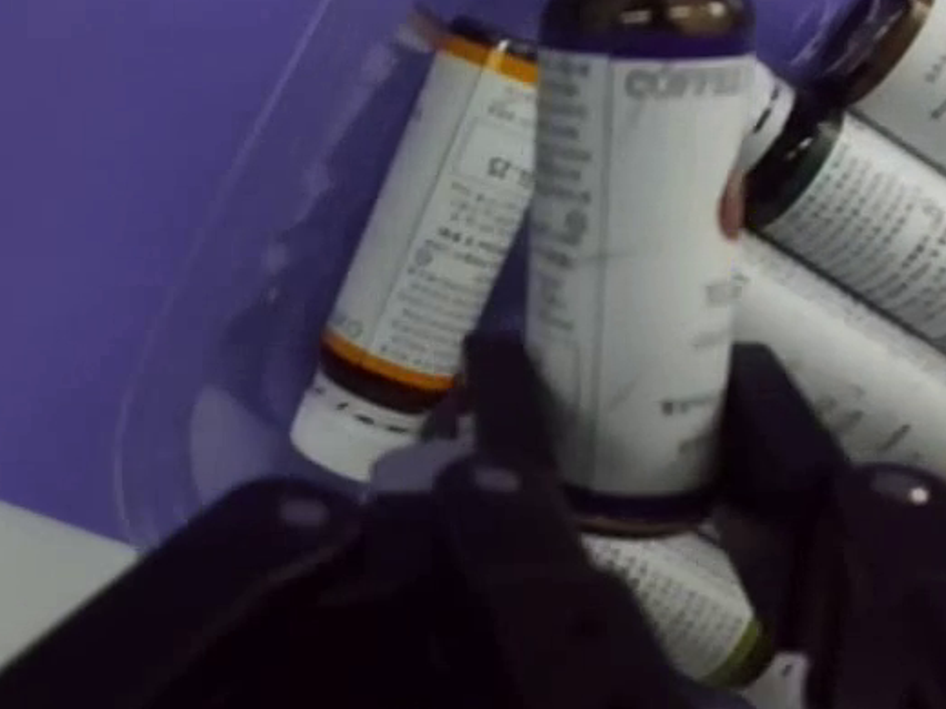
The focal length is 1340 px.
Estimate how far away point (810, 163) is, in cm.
20.9
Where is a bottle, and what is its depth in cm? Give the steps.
Location: (647, 59)
Endpoints: (539, 179), (726, 189)
Apparent size = sqrt((726 - 539)^2 + (189 - 179)^2) = 187 px
True size: about 2.1 cm
Depth = focal length * true size / apparent size = 1340 * 2.1 / 187 = 15.0 cm
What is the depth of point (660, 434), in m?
0.154
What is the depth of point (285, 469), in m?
0.249
